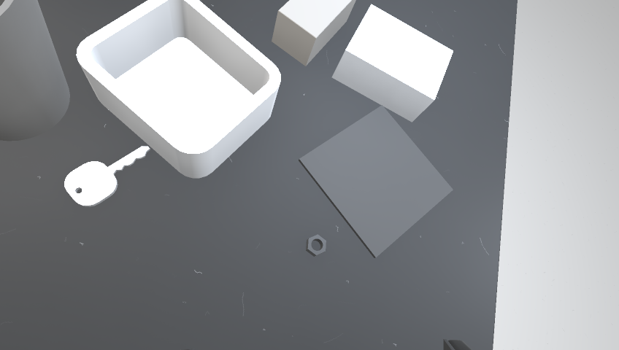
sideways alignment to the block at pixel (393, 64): Right by 62 millimetres.
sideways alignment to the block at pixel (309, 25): Left by 5 millimetres.
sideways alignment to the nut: Right by 4 millimetres.
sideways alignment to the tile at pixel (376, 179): Right by 48 millimetres.
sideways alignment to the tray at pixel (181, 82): Left by 102 millimetres.
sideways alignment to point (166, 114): Left by 109 millimetres.
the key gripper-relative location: Left by 143 millimetres; up by 59 millimetres; forward by 108 millimetres.
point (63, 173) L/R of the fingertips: Left.
